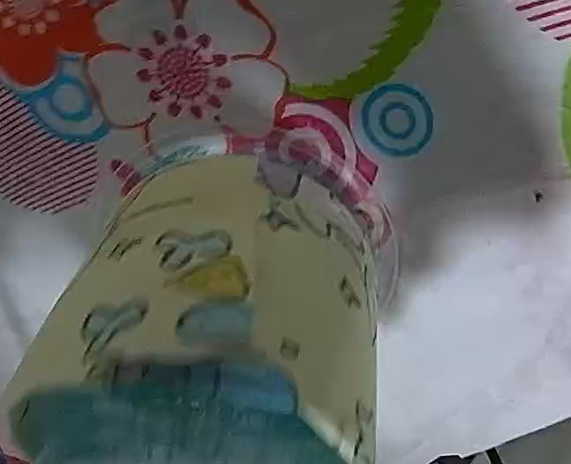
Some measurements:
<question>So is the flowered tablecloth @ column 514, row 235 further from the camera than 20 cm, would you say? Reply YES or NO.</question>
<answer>NO</answer>
